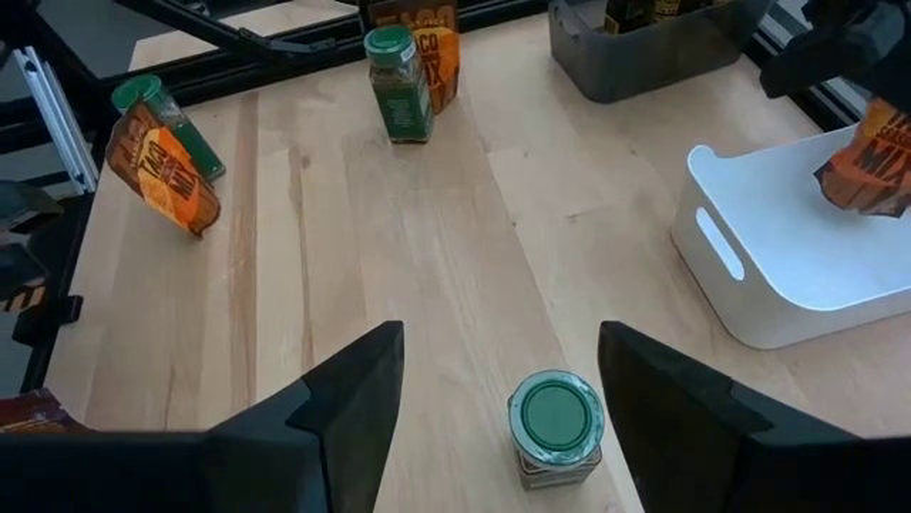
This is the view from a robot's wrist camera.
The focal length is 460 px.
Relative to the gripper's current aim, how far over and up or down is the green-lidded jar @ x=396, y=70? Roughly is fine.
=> Left: 7 centimeters, then up: 7 centimeters.
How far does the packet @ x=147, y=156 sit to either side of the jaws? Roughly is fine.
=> Left: 28 centimeters.
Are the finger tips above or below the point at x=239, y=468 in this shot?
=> Above.
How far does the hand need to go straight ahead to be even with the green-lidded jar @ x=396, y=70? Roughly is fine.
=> 34 centimeters.
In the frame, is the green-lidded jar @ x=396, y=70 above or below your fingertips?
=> Above.
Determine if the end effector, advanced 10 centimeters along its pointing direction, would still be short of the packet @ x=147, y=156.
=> Yep.
